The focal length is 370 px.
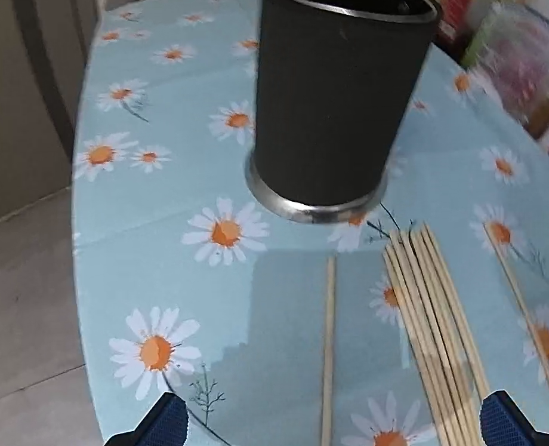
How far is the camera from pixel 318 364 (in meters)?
0.21

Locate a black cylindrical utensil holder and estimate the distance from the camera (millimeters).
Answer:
(335, 97), 198 millimeters

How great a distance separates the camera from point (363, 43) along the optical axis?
168 millimetres

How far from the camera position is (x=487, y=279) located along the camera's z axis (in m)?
0.25

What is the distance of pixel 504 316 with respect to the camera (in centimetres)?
23.4

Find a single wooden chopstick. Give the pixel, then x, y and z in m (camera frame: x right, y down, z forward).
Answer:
[327,401], at (0.029, 0.105, 0.199)

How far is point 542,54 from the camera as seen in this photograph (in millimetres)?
287

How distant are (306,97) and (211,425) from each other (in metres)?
0.20

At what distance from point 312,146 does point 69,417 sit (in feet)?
3.94

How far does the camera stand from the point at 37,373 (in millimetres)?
1033

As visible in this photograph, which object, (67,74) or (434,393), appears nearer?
(434,393)

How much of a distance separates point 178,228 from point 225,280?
0.195 ft

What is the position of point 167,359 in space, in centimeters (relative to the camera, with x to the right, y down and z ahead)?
(-7.0, 8.2, 21.5)

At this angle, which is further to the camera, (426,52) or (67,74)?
(67,74)

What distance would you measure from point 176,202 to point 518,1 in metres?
0.45

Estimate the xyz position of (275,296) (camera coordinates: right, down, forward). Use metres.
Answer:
(0.001, 0.048, 0.242)

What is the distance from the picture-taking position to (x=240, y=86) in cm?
39.1

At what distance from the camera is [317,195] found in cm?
26.6

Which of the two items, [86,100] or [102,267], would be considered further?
[86,100]
